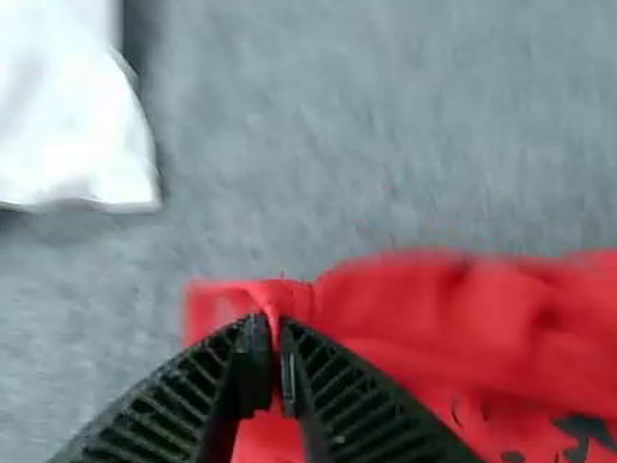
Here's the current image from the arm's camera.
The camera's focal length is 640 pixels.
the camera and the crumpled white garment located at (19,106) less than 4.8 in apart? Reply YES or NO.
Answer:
NO
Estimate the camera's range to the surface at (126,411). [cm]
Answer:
10.0 cm
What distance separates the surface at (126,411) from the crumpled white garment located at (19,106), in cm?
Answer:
24.1 cm
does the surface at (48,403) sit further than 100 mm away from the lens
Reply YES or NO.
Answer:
YES
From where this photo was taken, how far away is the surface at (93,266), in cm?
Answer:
30.5 cm
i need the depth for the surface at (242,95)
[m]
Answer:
0.322 m
